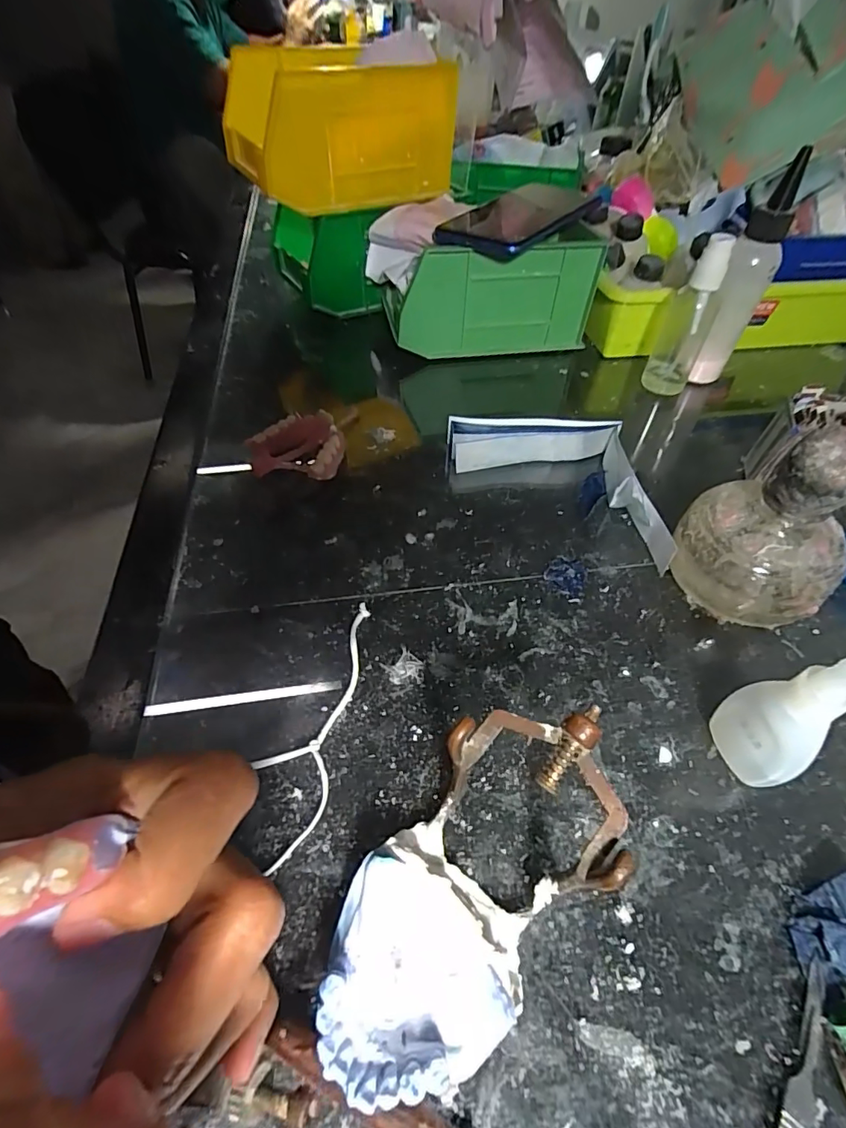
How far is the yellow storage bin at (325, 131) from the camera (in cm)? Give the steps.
Edges: (222, 128), (454, 128)
True size: about 19.6 cm
Size in the image = 454 - 222 = 232 px
Focal length: about 490 px
Depth = focal length * true size / size in the image = 490 * 19.6 / 232 = 41.4 cm
